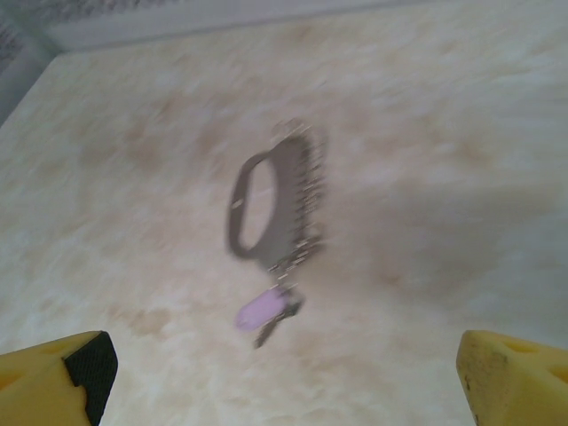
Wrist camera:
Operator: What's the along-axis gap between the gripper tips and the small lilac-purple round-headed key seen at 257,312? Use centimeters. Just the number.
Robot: 16.0
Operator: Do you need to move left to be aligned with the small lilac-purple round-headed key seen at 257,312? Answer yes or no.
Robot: yes
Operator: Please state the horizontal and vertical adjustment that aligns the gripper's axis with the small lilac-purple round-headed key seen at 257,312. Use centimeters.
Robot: left by 2.2, down by 12.8
